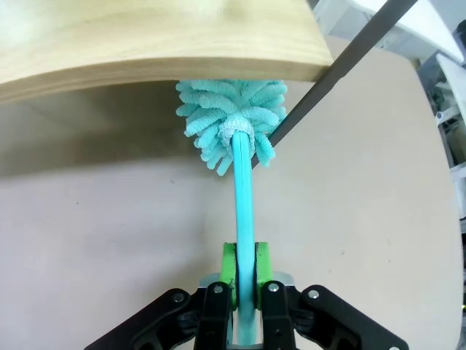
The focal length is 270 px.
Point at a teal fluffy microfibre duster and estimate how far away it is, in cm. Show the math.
Position in the image: (222, 107)
Edges: (186, 127), (275, 127)
Size in the image = 275 - 186 = 89 px
Real size ≈ 5.2 cm
Depth = focal length * real size / size in the image = 270 * 5.2 / 89 = 15.8 cm
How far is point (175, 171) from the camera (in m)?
0.243
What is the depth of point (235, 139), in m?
0.139
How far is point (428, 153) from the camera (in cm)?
28.7
